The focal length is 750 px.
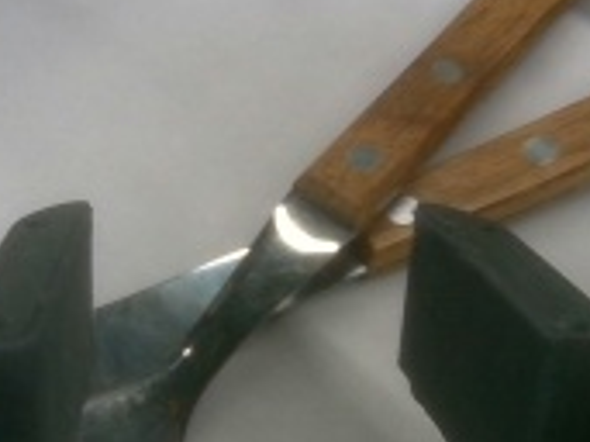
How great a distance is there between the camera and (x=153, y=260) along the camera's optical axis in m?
0.142

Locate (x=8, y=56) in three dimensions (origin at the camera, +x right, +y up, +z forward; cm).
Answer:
(-6.5, 3.7, 16.3)

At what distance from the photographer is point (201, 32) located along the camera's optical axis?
0.168 m

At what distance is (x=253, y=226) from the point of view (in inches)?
5.74

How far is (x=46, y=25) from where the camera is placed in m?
0.168

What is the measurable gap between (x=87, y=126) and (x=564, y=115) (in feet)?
0.306

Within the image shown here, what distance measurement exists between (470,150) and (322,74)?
0.038 meters

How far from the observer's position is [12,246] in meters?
0.084

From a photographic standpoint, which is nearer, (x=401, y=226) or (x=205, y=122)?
(x=401, y=226)

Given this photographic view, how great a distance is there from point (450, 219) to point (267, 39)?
0.086 metres

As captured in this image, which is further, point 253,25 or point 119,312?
point 253,25

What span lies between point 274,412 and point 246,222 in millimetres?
37

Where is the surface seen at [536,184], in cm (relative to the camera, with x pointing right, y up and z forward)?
(4.2, 0.6, 14.0)

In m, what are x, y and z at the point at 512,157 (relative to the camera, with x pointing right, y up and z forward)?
(0.038, 0.012, 0.142)

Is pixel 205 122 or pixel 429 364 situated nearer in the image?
pixel 429 364

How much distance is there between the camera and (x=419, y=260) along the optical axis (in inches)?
3.83

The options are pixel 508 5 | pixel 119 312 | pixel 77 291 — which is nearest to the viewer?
pixel 77 291

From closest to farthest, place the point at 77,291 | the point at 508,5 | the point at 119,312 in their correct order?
the point at 77,291
the point at 119,312
the point at 508,5

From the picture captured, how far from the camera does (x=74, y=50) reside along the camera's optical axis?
6.47 inches

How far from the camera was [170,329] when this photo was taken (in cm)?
13.0

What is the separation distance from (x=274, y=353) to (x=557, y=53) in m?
0.089

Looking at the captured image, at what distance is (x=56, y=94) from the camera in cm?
15.9

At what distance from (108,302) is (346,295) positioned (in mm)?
44
